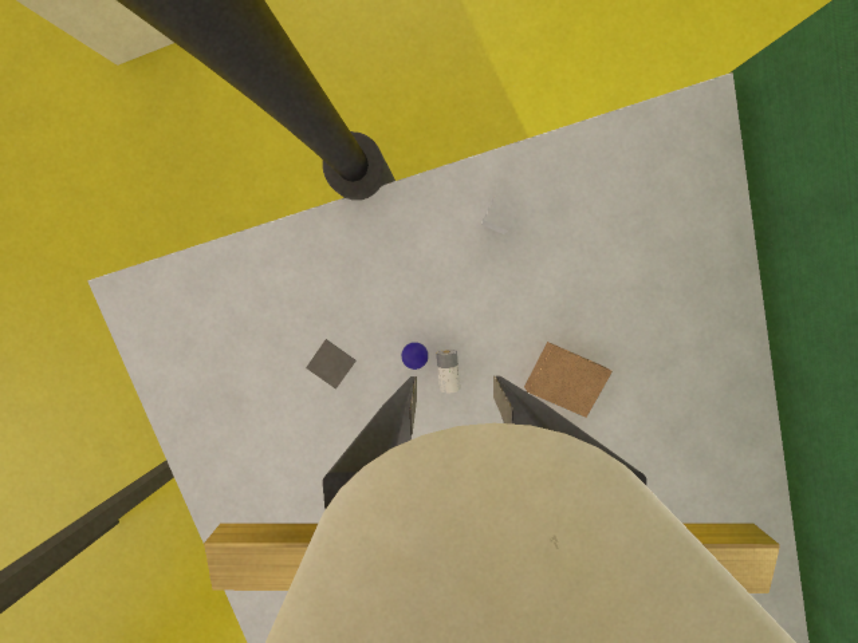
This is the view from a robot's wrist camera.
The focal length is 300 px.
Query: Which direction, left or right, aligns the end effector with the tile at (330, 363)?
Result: Left, that's it.
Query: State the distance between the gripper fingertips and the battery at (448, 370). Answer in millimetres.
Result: 309mm.
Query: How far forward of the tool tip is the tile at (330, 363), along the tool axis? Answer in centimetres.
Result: Looks like 32.8cm.
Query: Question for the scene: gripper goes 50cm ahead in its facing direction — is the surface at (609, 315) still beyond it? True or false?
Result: False
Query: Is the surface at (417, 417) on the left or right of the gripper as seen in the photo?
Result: Left, that's it.
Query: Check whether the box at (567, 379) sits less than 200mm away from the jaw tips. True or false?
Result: False
